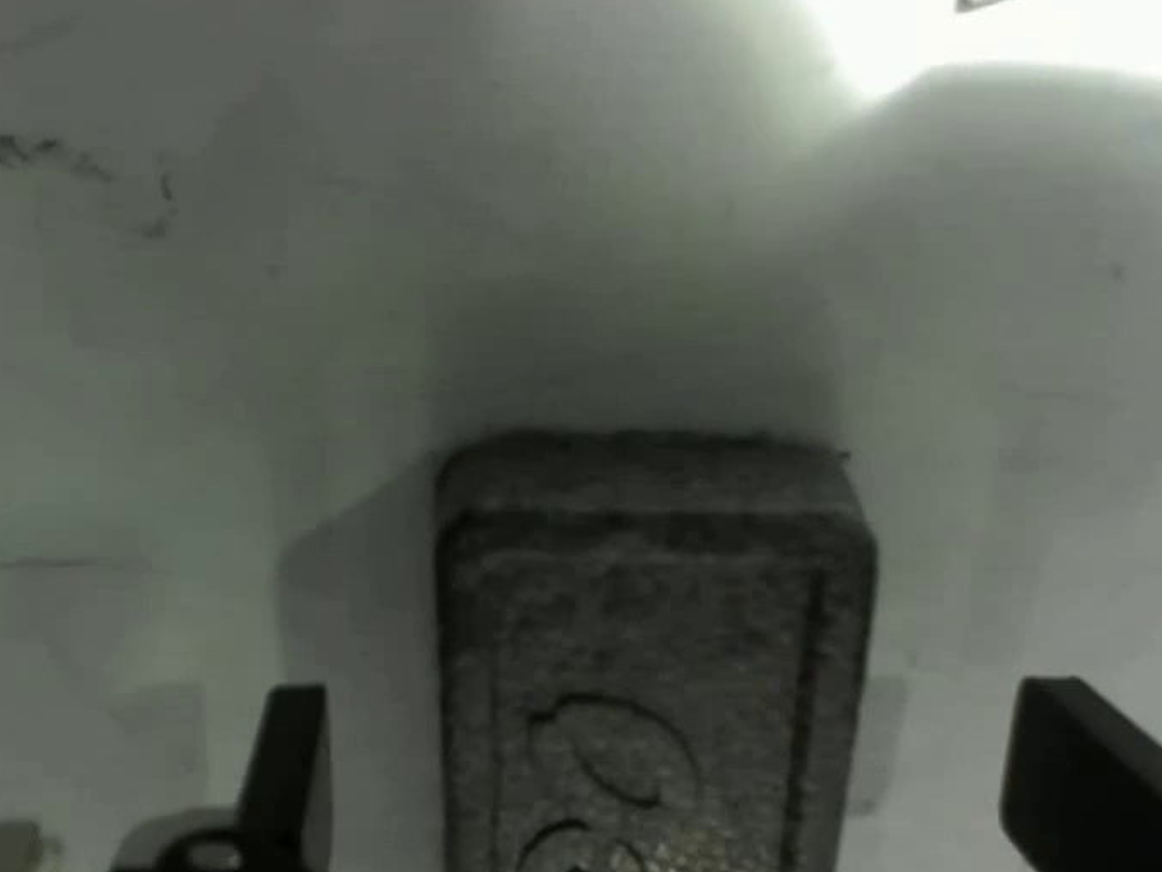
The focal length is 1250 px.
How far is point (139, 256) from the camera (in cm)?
16.8
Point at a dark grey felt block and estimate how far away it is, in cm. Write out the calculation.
Location: (652, 557)
Edge pixels: (444, 722), (854, 722)
Apparent size = 854 - 444 = 410 px
Real size ≈ 5.0 cm
Depth = focal length * real size / apparent size = 1250 * 5.0 / 410 = 15.2 cm
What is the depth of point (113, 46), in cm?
15.8
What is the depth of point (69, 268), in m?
0.170
